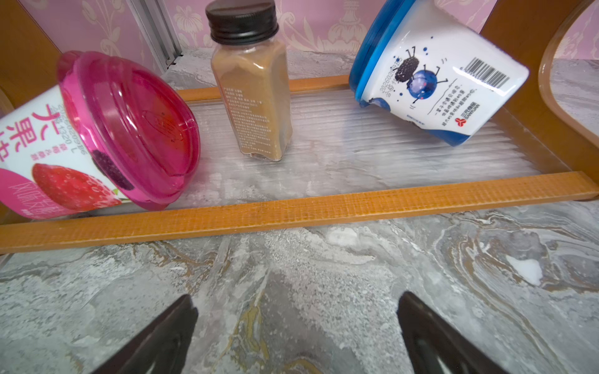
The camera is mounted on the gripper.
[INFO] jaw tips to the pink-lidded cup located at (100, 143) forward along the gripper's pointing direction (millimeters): 51
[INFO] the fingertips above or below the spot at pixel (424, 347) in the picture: above
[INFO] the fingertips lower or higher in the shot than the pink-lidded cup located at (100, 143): lower
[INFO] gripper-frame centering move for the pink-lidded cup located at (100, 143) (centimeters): 10.9 to the left, 5.4 up
